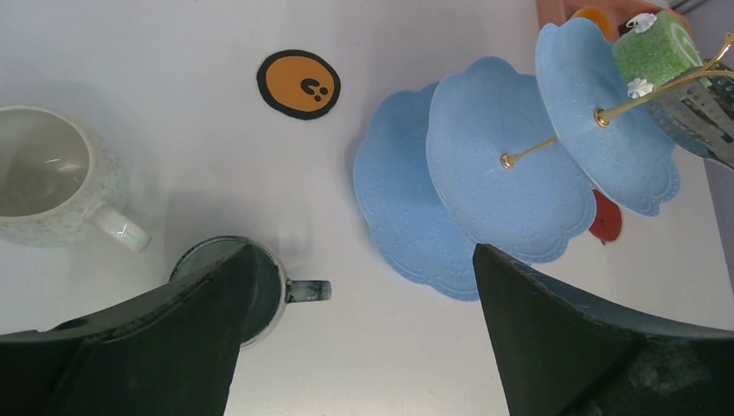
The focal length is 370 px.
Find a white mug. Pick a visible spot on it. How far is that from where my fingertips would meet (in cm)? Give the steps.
Where the fingertips would meet: pixel (364, 253), depth ~ 14.9 cm
White mug: pixel (65, 181), depth ~ 30.3 cm
Forward = object depth - fingertip depth = 30.3 - 14.9 = 15.4 cm
Right of the fingertips ~ -24.9 cm
Down from the fingertips ~ -4.0 cm
Total distance = sqrt(forward**2 + right**2 + down**2) = sqrt(15.4**2 + (-24.9)**2 + (-4.0)**2) = 29.5 cm
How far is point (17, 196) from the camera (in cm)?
28.3
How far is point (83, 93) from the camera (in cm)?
32.7
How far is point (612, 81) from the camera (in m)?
0.28
